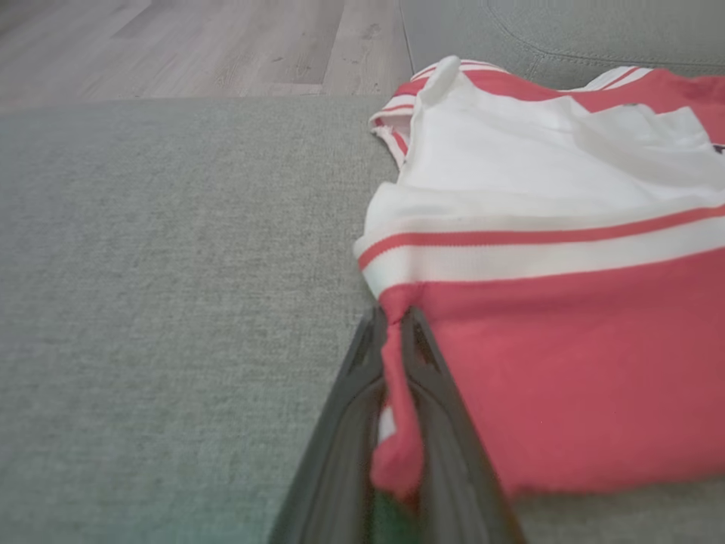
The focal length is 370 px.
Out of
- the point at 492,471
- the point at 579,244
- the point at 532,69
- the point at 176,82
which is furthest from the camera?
the point at 176,82

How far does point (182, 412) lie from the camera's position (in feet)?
0.30

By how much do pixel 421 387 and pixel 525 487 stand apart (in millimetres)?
30

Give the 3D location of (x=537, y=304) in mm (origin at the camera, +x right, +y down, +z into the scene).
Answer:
(48, 9, 97)

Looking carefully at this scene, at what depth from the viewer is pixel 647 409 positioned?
3.09 inches

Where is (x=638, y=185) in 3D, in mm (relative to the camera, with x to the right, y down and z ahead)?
(98, -31, 123)

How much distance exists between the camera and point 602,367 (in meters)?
0.09

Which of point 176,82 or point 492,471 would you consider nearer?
point 492,471

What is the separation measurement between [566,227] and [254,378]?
97 mm

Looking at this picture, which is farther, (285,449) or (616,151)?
(616,151)

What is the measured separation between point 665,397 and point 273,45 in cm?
132.6

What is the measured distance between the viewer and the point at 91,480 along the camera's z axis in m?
0.08

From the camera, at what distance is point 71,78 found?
1.05 m

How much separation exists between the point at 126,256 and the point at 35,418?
0.06 m

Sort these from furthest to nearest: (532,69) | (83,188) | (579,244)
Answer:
(532,69) → (83,188) → (579,244)

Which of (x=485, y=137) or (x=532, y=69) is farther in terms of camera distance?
(x=532, y=69)

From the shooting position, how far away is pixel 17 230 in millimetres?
145

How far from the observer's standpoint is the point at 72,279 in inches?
4.89

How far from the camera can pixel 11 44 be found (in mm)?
1225

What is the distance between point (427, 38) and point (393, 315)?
65.0 cm

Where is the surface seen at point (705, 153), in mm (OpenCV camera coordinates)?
(128, -45, 126)

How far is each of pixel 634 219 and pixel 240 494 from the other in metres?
0.13

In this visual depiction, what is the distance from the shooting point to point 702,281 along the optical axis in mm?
96
